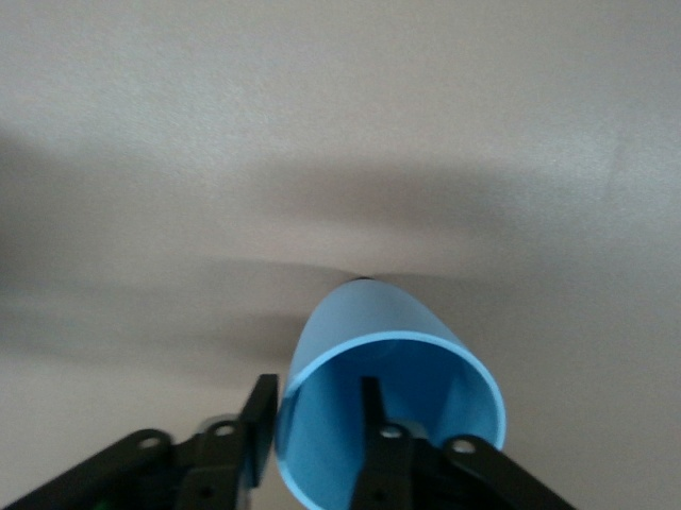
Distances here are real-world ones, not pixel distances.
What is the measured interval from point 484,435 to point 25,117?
26.0cm

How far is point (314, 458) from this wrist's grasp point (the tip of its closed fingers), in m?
0.016

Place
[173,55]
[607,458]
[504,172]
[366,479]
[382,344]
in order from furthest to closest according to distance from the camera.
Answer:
1. [607,458]
2. [382,344]
3. [504,172]
4. [173,55]
5. [366,479]

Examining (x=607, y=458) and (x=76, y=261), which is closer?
(x=76, y=261)

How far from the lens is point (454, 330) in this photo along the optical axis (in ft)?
0.810

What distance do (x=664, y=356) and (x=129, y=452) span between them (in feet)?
0.984

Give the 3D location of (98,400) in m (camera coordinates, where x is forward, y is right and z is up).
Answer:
(0.246, -0.148, -0.085)

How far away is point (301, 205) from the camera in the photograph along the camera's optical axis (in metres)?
0.225

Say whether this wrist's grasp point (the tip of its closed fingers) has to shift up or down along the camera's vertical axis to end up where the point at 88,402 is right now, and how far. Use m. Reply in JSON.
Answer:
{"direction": "down", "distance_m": 0.024}

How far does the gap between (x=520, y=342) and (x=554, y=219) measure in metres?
0.077

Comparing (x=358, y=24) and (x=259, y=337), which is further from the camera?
(x=259, y=337)

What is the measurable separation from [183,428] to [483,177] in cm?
23.3

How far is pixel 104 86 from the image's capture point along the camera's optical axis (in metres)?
0.206

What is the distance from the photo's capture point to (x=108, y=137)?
0.212m

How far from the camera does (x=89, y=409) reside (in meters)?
0.248

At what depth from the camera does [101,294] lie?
0.231 meters

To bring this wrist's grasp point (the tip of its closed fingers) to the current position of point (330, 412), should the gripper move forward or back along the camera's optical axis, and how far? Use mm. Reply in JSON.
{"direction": "forward", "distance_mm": 28}

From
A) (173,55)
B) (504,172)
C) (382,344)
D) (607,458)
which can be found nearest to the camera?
(173,55)

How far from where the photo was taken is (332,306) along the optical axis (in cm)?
19.2

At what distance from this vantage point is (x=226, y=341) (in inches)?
9.50

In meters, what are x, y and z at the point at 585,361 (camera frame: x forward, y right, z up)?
(0.256, 0.152, -0.064)

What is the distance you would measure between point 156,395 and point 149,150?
14.4 cm

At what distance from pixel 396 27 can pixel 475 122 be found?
0.208 feet

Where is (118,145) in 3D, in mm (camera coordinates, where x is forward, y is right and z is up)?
(213, -117, 60)

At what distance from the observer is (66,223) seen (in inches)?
8.71

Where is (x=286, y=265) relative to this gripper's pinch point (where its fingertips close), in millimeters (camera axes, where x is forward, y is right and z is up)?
(68, -22, 59)

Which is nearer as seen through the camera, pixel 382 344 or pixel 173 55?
pixel 173 55
